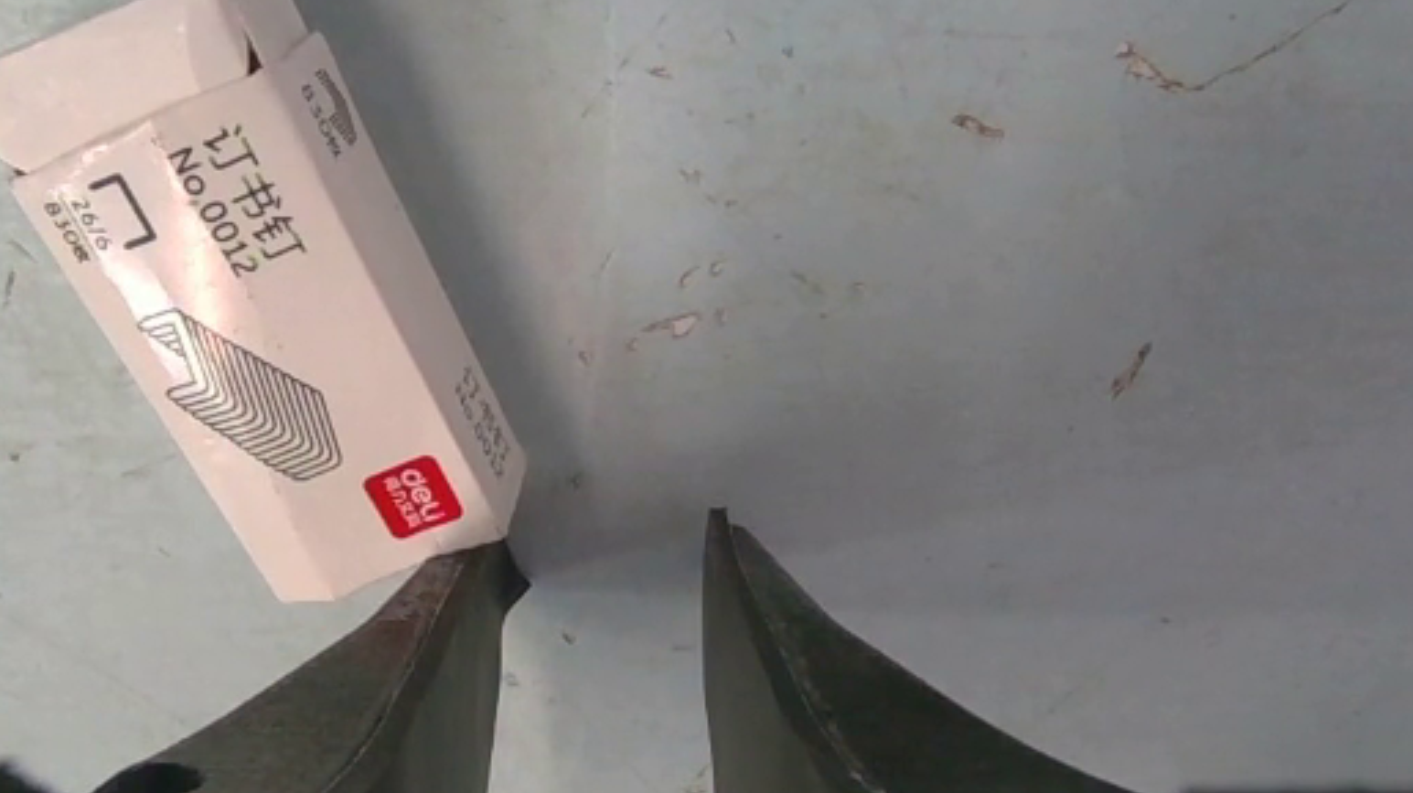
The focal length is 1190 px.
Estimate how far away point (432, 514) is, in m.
0.126
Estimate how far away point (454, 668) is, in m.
0.100
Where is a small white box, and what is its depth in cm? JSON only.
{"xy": [201, 187], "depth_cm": 10.8}
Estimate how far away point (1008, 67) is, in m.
0.124
